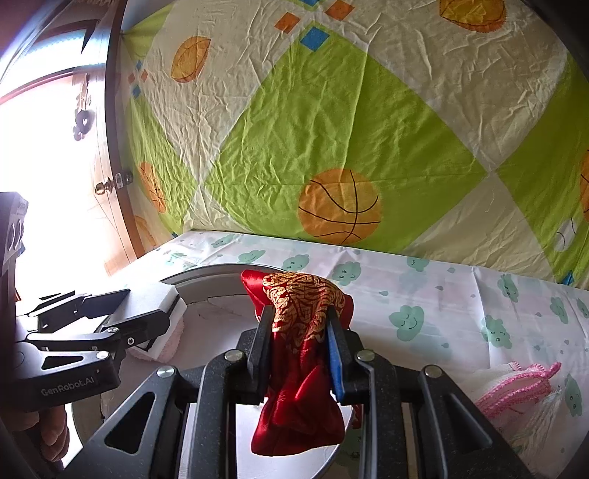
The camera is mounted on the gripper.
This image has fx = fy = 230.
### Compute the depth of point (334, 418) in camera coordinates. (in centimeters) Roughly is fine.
Looks like 8 centimeters.

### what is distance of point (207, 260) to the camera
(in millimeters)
427 millimeters from the camera.

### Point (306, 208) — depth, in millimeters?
It's about 387 millimeters away.

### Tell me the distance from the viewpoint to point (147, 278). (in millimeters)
The camera is 382 millimeters from point (147, 278).

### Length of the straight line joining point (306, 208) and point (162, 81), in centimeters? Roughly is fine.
About 50 centimeters apart.

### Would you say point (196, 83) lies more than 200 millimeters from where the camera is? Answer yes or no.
Yes.

